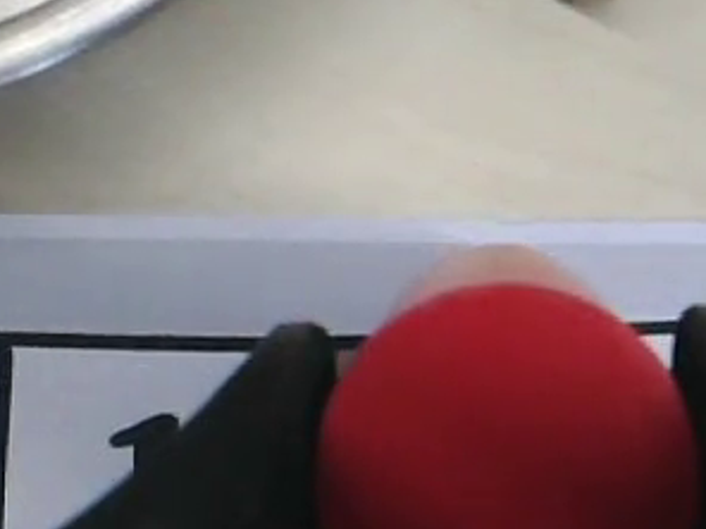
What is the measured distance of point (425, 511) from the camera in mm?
104

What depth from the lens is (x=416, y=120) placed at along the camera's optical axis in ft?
0.654

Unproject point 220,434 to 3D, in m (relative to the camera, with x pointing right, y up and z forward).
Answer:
(-0.010, -0.013, 0.094)

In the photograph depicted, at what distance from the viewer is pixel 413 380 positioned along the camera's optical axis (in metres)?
0.104

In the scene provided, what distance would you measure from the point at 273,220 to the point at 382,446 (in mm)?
99

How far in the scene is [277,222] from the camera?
19.9 centimetres

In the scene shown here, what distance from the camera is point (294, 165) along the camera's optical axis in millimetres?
200

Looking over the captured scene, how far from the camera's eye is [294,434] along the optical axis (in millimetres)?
99

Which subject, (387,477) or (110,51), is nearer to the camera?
(387,477)

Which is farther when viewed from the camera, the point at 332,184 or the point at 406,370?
the point at 332,184

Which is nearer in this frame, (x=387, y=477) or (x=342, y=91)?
(x=387, y=477)

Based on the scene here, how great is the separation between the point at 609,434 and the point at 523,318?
1.2 centimetres

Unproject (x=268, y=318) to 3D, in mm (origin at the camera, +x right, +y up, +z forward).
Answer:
(-14, -9, 199)

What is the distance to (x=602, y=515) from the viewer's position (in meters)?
0.102

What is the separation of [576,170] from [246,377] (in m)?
0.108

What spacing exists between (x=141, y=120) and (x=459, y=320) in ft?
0.362

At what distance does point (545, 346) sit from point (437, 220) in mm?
96

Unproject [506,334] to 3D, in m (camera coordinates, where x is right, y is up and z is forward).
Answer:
(0.014, -0.006, 0.104)

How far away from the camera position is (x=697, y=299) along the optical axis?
19.6cm

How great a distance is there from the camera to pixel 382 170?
199mm

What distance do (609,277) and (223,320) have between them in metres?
0.065
